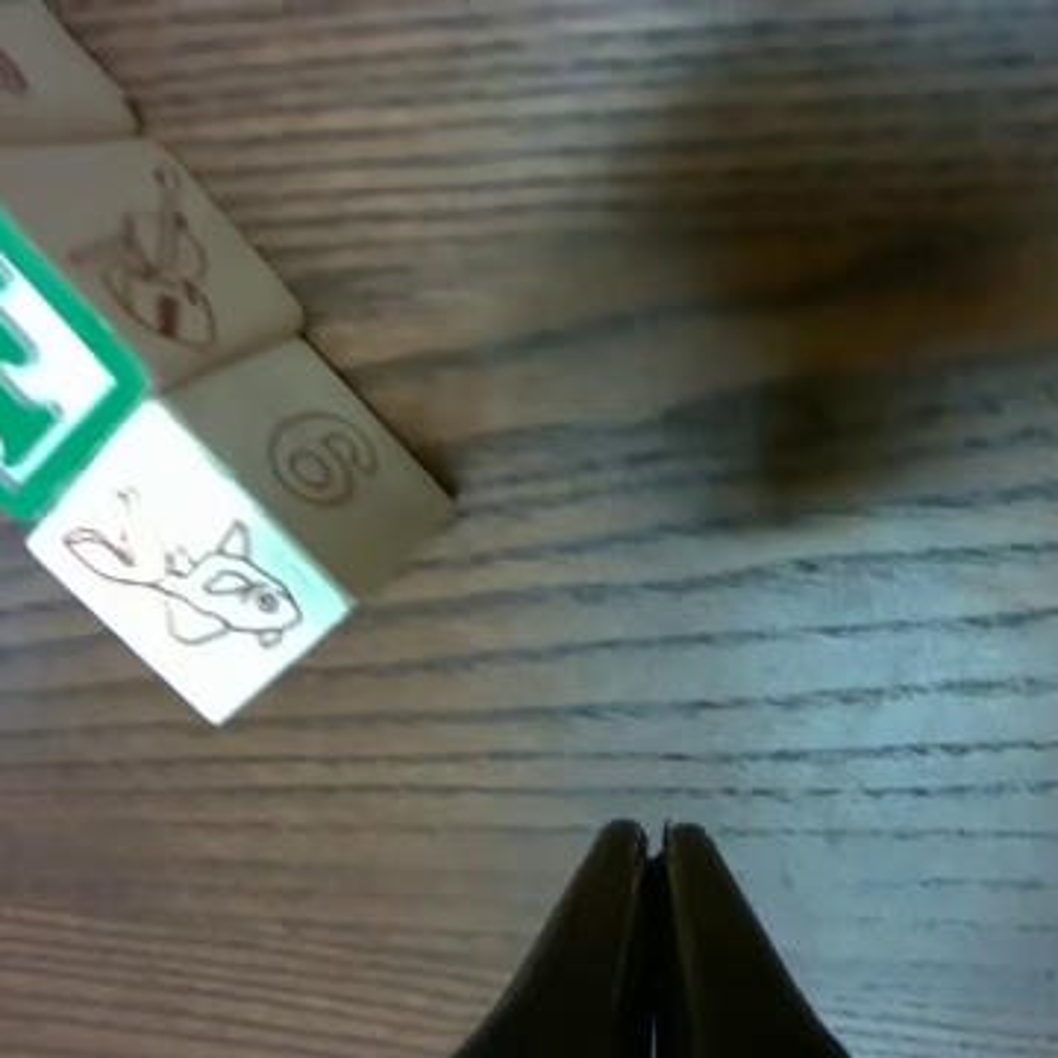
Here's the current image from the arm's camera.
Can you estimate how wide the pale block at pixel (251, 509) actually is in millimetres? 37 mm.
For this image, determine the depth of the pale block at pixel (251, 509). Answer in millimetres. 94 mm.
